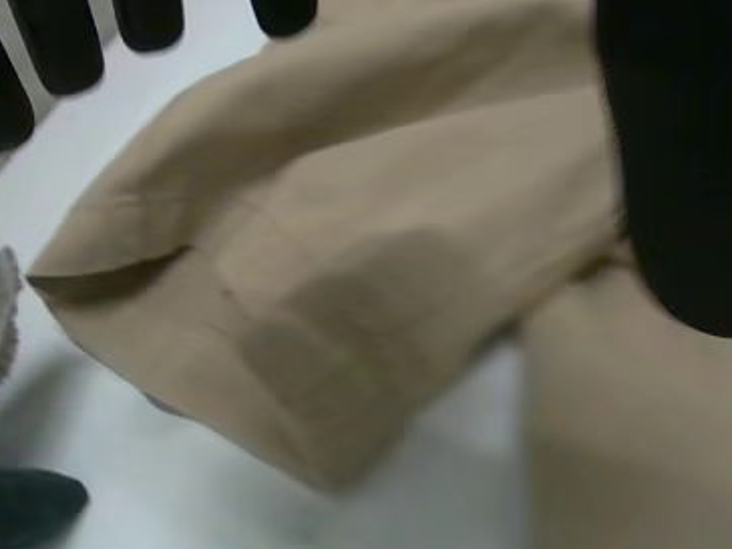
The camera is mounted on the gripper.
| point [165, 451] z-depth | 12in |
| far object point [43, 497] vs point [91, 443] | Point [91, 443] |
| point [320, 461] depth from viewpoint | 10in |
| point [407, 423] camera range | 10in |
| depth to point [491, 427] | 9in |
| viewer distance to point [459, 537] | 8in |
